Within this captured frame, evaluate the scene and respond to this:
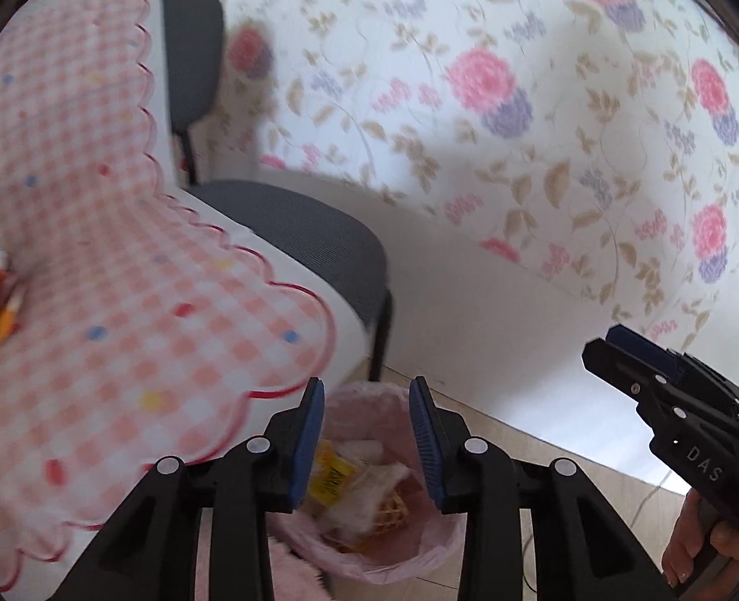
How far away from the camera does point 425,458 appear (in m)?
0.082

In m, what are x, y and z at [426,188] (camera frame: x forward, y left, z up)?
(0.503, -0.100, 0.195)

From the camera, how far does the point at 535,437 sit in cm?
70.0

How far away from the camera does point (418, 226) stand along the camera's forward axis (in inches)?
21.58

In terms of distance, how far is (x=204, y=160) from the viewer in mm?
669

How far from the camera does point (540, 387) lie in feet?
1.998

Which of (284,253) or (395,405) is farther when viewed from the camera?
(395,405)

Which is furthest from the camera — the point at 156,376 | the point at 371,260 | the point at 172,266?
the point at 371,260

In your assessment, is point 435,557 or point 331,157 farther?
point 331,157

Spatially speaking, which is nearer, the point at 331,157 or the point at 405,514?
the point at 405,514

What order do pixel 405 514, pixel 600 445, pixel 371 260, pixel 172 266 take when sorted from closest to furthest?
pixel 172 266, pixel 371 260, pixel 405 514, pixel 600 445

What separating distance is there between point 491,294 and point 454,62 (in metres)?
0.421

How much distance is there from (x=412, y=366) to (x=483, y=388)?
188 millimetres

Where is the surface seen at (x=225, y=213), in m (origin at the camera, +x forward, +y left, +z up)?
(0.304, 0.159, 0.097)

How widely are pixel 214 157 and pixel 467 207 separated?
2.046 ft

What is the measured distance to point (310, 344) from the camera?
0.661 feet

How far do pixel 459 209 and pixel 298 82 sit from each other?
397 mm

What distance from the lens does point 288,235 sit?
0.922 feet

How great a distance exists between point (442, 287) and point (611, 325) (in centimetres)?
36.3

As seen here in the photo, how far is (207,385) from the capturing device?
155 millimetres

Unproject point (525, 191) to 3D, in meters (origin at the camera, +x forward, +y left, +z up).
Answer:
(0.429, -0.254, 0.177)

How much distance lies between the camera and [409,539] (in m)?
0.344

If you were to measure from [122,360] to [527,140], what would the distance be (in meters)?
0.549
